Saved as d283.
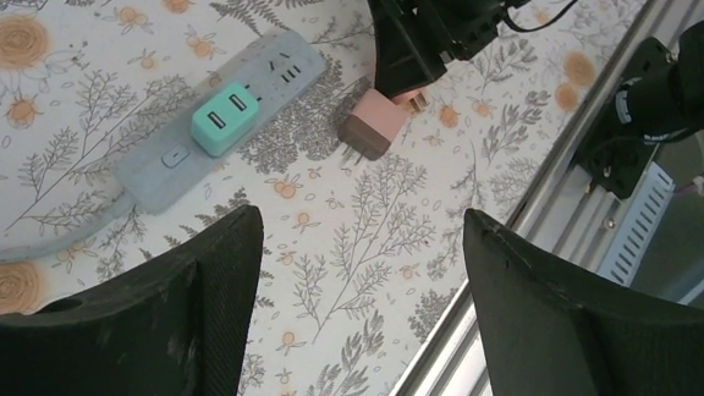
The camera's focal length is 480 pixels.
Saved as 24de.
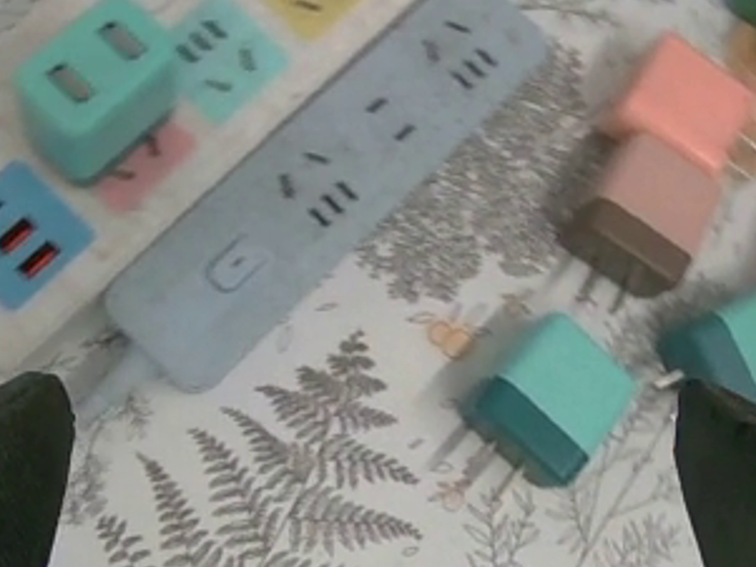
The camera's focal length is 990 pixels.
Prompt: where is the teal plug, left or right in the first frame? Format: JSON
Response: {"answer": "left"}

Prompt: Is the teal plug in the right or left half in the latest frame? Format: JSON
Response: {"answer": "left"}

